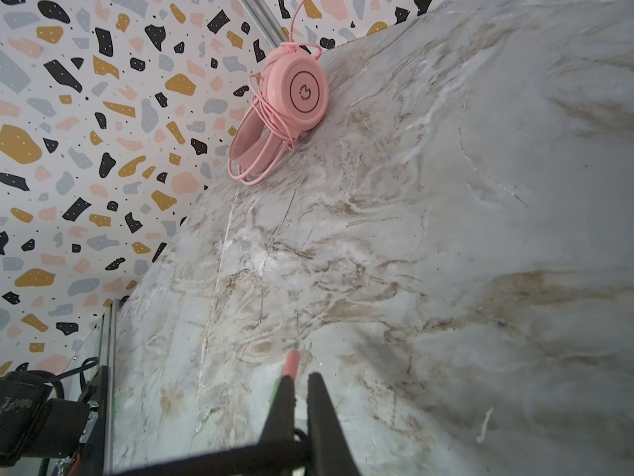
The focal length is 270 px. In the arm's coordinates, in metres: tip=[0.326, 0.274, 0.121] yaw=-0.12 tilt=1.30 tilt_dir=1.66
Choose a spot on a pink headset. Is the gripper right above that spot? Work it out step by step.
Pink headset: at (289, 98)
Spot straight below the gripper: (407, 434)
Gap right in the picture: about -0.038 m
Gap up in the picture: about 0.365 m
Picture right, in the arm's axes = (cos(yaw), sin(yaw)) = (cos(-0.12), sin(-0.12)) = (0.993, -0.120)
Picture up, in the arm's axes = (-sin(yaw), cos(yaw)) = (0.120, 0.993)
Move = gap right * picture right + gap up * picture up = -0.038 * (0.993, -0.120) + 0.365 * (0.120, 0.993) = (0.006, 0.367) m
Goal = tip + move = (0.326, 0.274) + (0.006, 0.367) = (0.332, 0.641) m
Length of the move = sqrt(0.006^2 + 0.367^2) = 0.367 m
Lined up (within 0.02 m)? 0.367 >= 0.02, so no
